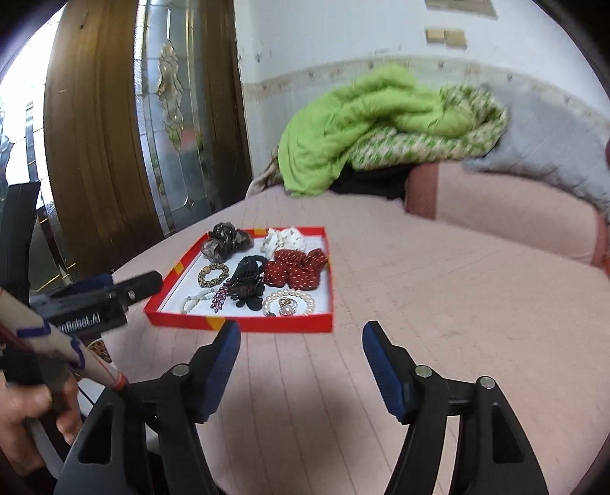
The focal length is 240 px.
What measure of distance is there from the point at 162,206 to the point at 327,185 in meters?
0.704

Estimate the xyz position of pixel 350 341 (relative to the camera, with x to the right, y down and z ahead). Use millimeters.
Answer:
(58, 93, 261)

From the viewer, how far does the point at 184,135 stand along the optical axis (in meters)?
0.859

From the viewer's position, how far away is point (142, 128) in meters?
0.678

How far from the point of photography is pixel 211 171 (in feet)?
3.406

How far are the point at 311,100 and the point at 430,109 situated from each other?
60.3cm

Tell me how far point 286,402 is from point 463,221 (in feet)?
2.140

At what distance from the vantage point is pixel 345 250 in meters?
0.451

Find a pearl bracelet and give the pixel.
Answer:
(290, 300)

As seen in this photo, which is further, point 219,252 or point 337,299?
point 219,252

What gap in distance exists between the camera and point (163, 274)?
417 millimetres

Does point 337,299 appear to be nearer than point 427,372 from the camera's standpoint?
No

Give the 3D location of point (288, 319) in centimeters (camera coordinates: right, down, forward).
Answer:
(-1.4, 6.5, 26.1)

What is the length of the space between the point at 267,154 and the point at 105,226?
94.9cm

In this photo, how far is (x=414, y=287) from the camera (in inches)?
13.32

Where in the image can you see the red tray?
(244, 323)

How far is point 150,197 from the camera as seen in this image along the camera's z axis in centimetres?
80.3

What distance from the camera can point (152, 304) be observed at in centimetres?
30.0

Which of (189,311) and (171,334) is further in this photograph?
(189,311)
